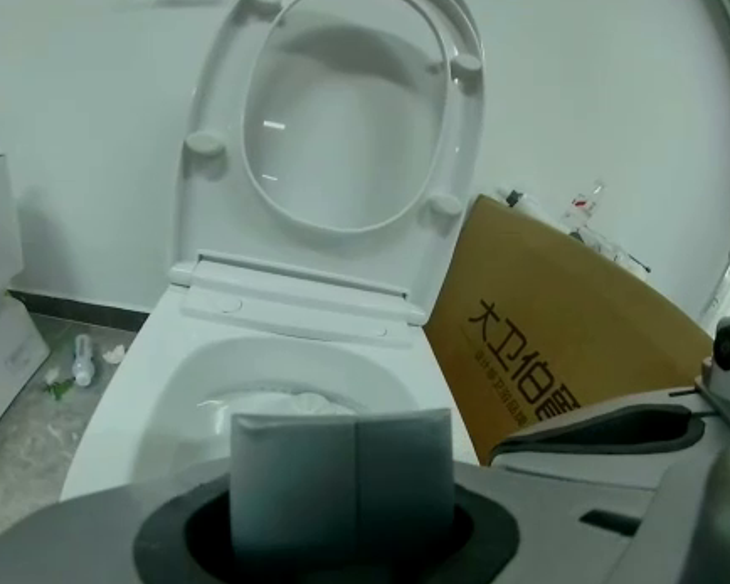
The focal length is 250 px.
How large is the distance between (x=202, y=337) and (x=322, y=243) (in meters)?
0.19

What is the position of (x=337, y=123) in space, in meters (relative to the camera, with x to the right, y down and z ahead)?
(-0.031, -0.233, 0.324)

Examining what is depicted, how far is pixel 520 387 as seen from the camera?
42.9 cm

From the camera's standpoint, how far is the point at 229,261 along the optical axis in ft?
1.00

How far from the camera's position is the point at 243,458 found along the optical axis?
53 millimetres

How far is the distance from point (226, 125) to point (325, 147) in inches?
5.23

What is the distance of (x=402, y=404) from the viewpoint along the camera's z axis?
28.1cm

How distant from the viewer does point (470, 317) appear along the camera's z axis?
23.67 inches

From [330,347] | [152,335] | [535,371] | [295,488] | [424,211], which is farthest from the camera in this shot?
[535,371]

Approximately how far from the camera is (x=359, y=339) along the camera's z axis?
321 millimetres

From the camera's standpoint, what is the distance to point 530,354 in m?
0.43

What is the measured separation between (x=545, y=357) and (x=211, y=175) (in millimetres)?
573

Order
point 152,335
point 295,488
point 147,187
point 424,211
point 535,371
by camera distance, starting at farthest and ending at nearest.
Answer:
point 147,187 > point 535,371 > point 424,211 > point 152,335 > point 295,488

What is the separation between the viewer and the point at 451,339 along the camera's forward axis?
2.110ft

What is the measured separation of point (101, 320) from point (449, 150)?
108.3cm

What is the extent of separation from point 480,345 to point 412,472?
0.55 m

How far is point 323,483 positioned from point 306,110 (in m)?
0.40

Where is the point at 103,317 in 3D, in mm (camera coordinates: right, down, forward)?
(-884, 58, 592)

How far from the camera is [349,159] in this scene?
34.0 centimetres

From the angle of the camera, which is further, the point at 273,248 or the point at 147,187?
the point at 147,187

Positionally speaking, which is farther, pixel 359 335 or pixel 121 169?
pixel 121 169

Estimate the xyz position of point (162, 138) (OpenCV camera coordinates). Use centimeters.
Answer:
(-44.8, -37.9, 44.0)

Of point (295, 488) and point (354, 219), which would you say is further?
point (354, 219)
